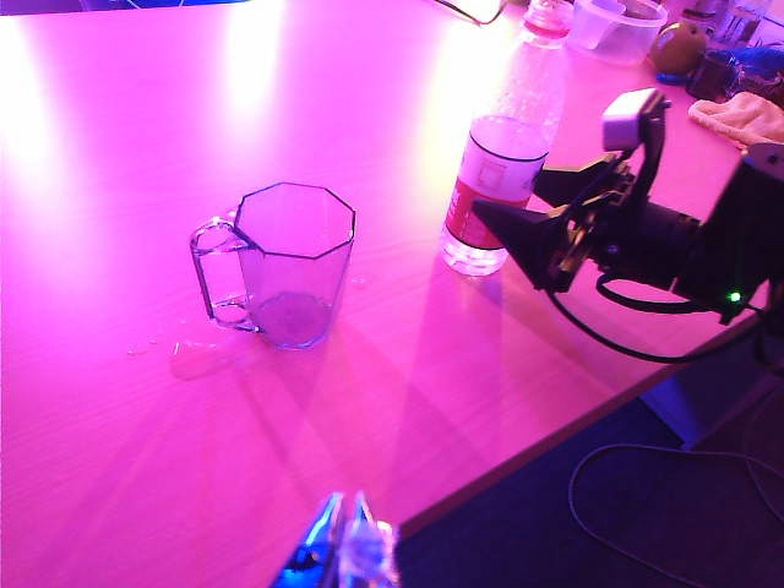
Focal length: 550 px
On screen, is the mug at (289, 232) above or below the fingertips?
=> above
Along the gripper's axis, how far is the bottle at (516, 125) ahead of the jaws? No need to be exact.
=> 35 cm
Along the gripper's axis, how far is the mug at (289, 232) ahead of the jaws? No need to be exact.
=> 32 cm
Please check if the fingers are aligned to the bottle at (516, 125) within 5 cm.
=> no
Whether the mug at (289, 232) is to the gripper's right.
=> no
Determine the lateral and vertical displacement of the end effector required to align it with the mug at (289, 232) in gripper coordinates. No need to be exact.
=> left 8 cm, down 8 cm
